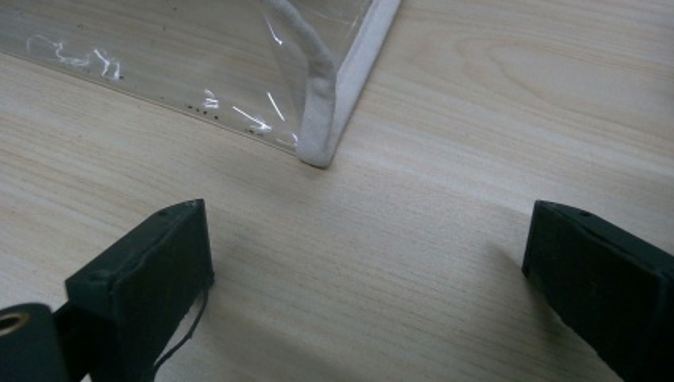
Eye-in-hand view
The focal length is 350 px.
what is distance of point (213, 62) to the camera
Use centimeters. I'd say 13.9 cm.
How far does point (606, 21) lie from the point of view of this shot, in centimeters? Around 14.8 cm.
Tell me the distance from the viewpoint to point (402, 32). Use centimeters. Looks like 14.6 cm.
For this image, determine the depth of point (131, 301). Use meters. Approximately 0.057 m.
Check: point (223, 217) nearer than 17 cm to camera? yes
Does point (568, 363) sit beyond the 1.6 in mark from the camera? yes
